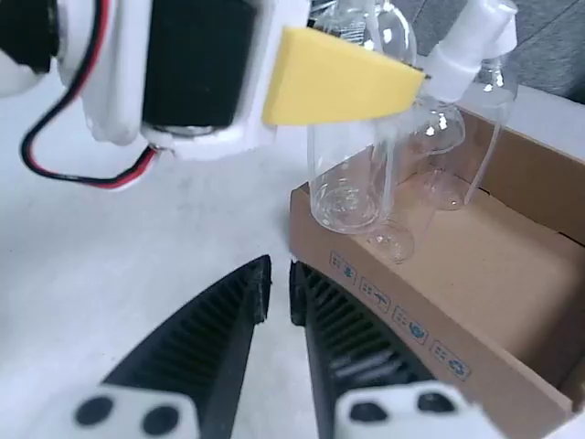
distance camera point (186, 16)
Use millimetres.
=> 83 millimetres
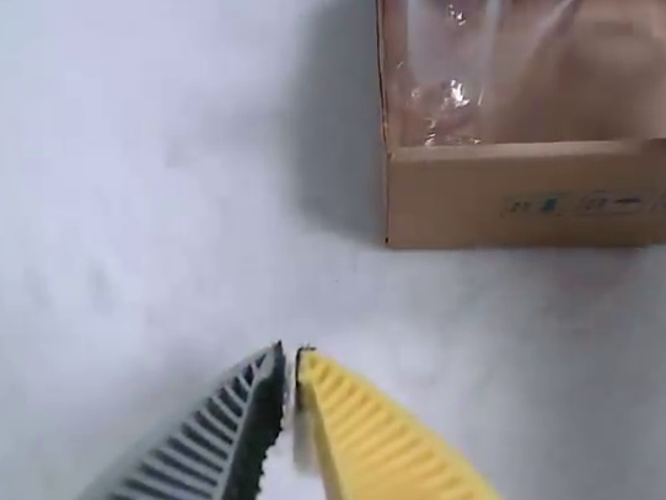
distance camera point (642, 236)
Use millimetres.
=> 175 millimetres
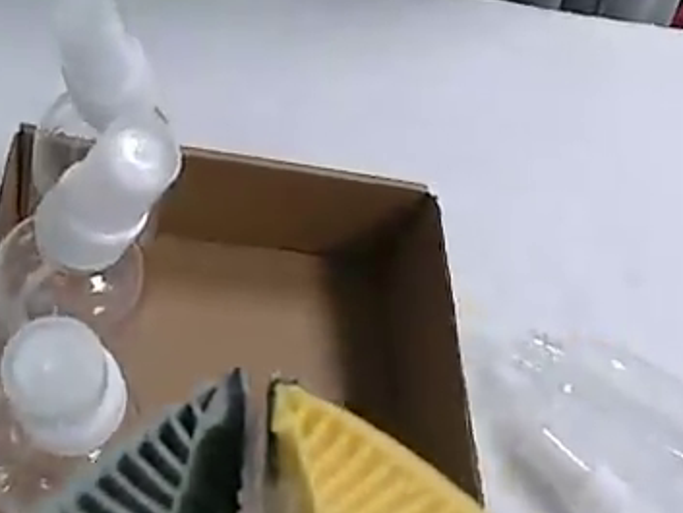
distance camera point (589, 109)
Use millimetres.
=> 439 millimetres
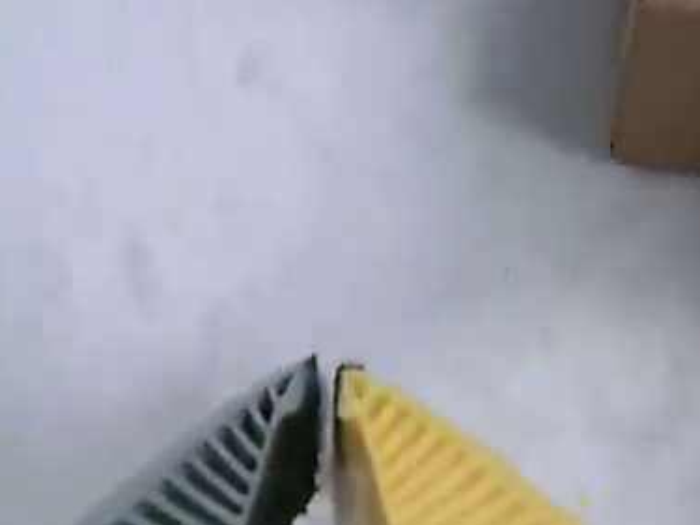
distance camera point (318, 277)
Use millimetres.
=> 186 millimetres
